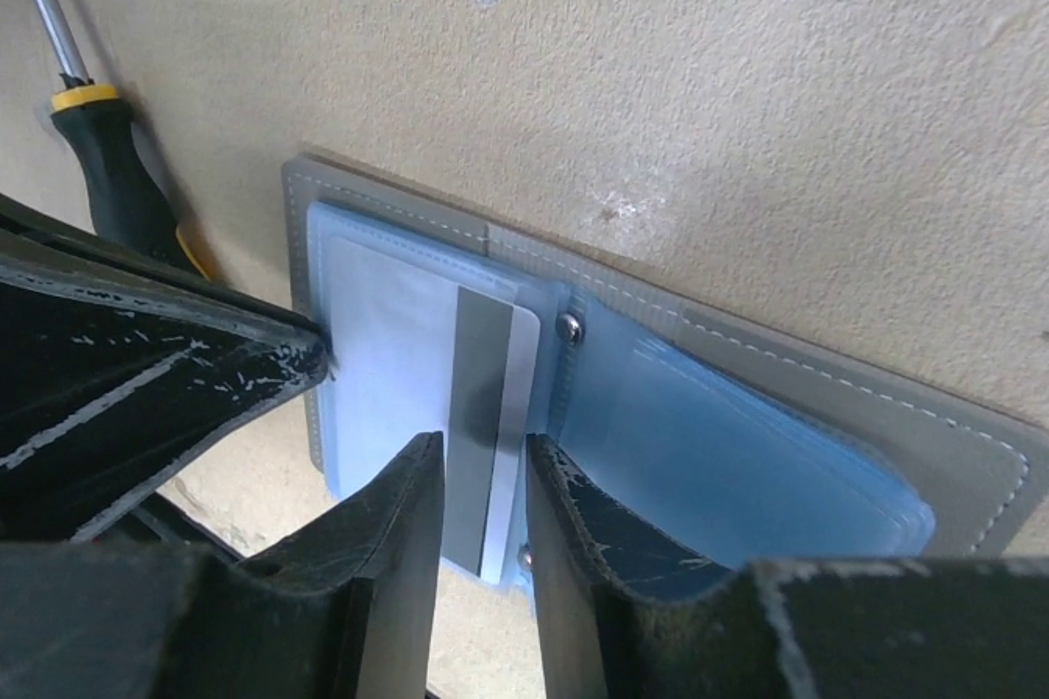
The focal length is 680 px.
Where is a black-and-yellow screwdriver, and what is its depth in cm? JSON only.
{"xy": [135, 222], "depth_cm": 19.1}
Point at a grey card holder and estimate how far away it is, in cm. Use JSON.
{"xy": [971, 456], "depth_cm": 10.6}
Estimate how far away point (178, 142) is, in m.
0.192
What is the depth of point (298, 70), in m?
0.154
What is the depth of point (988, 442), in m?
0.104
